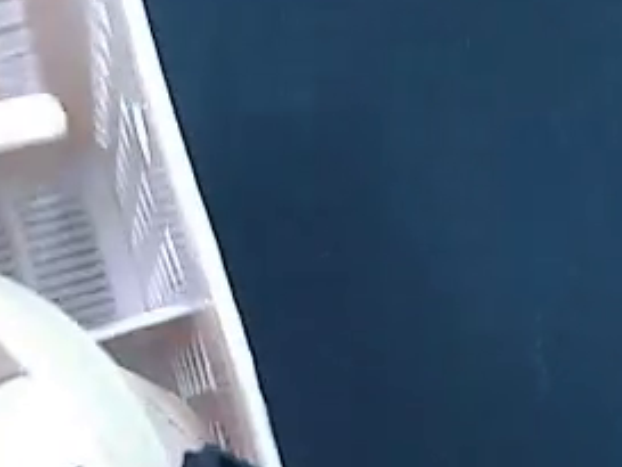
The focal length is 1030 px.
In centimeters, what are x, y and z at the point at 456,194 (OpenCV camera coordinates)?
(5.1, -1.3, 36.9)

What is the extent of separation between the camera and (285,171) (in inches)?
13.71

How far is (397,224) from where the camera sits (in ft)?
1.178

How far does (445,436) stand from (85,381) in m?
0.248

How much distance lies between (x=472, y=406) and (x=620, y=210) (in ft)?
0.311

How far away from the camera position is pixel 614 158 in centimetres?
39.4

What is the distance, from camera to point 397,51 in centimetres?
37.0

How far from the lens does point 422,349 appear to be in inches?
13.96

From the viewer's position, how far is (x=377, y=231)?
35.6cm

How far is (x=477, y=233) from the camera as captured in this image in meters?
0.369

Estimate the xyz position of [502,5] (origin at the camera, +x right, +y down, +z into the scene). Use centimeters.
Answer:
(6.8, -8.1, 38.8)

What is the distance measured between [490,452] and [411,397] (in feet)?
0.114

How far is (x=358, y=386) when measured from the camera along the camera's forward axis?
34.4cm

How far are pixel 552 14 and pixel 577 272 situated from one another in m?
0.095

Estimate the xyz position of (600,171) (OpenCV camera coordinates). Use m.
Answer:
(0.105, -0.022, 0.391)

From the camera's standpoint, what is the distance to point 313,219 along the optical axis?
349mm

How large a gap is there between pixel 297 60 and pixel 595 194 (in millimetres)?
121
